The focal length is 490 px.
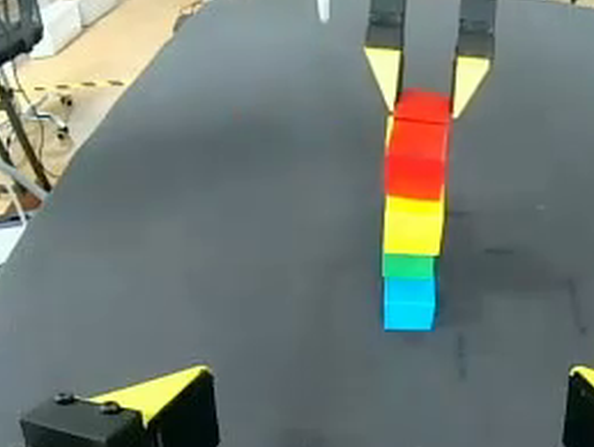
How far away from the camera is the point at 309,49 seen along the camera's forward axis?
22.96 inches

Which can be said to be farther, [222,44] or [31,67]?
[31,67]

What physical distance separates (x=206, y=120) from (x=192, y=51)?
0.184 meters

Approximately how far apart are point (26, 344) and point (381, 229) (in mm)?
294

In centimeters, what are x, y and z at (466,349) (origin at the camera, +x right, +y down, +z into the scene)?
(10.2, 7.9, 28.1)

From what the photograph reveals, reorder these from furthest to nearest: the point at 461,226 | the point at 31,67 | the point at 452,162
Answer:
the point at 31,67 → the point at 452,162 → the point at 461,226

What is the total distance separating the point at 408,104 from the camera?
0.862ft

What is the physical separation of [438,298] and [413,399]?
0.247 feet

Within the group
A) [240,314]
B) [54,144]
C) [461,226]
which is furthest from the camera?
[54,144]

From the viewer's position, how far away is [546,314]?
285 mm

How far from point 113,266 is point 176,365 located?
11.2 centimetres

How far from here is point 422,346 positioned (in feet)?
0.945

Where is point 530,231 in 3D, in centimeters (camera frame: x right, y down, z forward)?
(17.4, 0.7, 33.6)

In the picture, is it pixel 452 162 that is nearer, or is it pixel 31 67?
pixel 452 162

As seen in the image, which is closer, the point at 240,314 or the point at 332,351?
the point at 332,351

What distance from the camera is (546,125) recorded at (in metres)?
0.425

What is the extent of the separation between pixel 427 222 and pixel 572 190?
19.6 cm

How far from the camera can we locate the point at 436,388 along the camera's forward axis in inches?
10.50

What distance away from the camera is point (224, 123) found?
0.489 m

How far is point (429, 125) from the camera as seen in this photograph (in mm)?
247

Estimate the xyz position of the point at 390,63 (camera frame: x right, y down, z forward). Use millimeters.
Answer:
(50, -90, 259)

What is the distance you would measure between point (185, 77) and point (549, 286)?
47.0 centimetres

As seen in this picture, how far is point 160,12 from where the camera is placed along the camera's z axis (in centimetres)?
288.0
